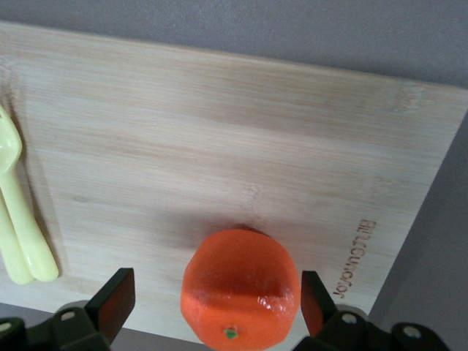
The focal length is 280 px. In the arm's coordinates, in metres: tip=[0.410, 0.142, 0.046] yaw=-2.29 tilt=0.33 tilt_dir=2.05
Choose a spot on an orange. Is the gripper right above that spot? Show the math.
Orange: at (241, 295)
Going straight down, the gripper lands at: (218, 285)
Gap right in the picture ≈ 0.014 m
Gap up in the picture ≈ 0.002 m
Picture right, in the arm's axes = (cos(yaw), sin(yaw)) = (cos(-2.29), sin(-2.29)) = (-0.659, -0.752)
Picture up, in the arm's axes = (-sin(yaw), cos(yaw)) = (0.752, -0.659)
Move = gap right × picture right + gap up × picture up = 0.014 × (-0.659, -0.752) + 0.002 × (0.752, -0.659) = (-0.008, -0.012) m
Goal = tip + move = (0.410, 0.142) + (-0.008, -0.012) = (0.402, 0.130) m
Distance to move = √((-0.008)² + (-0.012)²) = 0.014 m
Lined up (within 0.02 m)? 0.014 < 0.02, so yes
